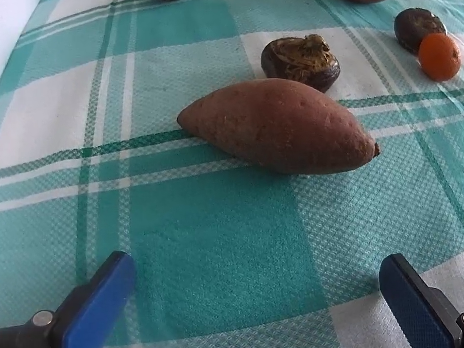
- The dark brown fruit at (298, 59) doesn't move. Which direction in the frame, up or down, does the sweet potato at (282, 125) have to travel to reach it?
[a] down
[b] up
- [b]
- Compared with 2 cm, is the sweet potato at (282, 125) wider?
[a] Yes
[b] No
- [a]
